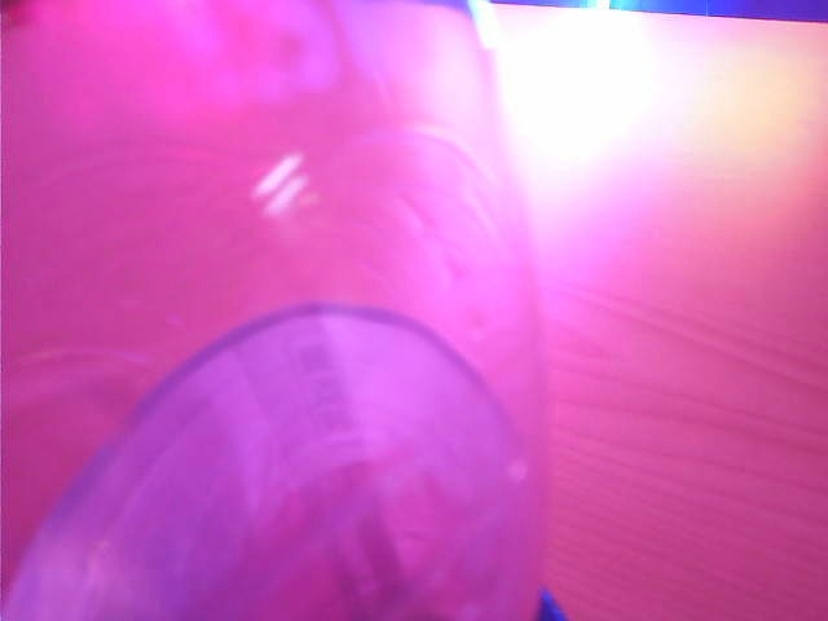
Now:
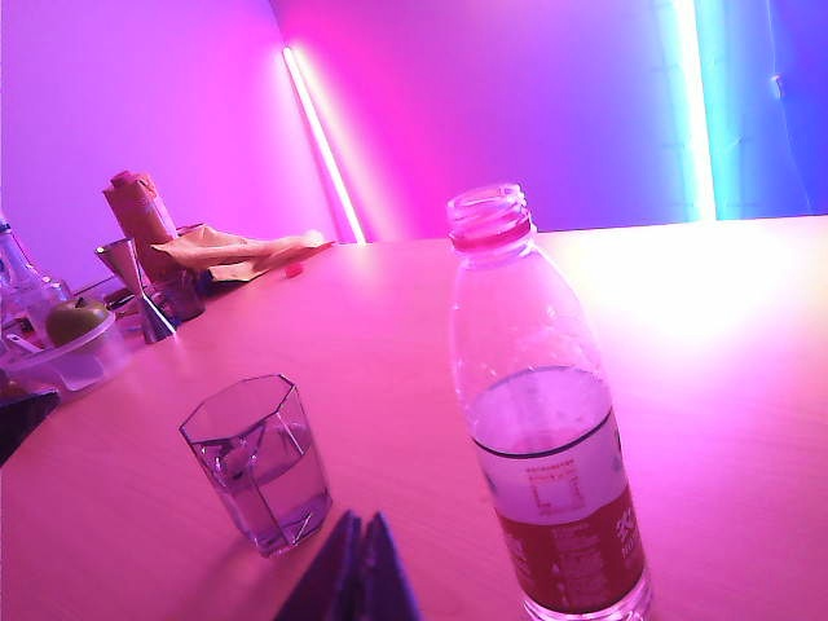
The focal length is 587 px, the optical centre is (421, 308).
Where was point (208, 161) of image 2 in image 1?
out of view
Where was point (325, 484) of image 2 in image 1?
out of view
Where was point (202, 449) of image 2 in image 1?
out of view
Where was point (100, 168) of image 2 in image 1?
out of view
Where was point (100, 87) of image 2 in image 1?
out of view
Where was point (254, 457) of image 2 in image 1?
out of view
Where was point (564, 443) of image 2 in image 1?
out of view
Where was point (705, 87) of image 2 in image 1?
out of view
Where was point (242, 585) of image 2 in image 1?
out of view
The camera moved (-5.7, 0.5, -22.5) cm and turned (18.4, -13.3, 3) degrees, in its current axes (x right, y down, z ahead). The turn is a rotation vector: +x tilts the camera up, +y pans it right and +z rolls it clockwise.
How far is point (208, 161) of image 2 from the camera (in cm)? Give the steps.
Match in image 1: out of view, so can't triangulate
Depth ≈ 208.9 cm
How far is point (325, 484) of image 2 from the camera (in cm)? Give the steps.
Match in image 1: out of view, so can't triangulate
Depth ≈ 43.7 cm
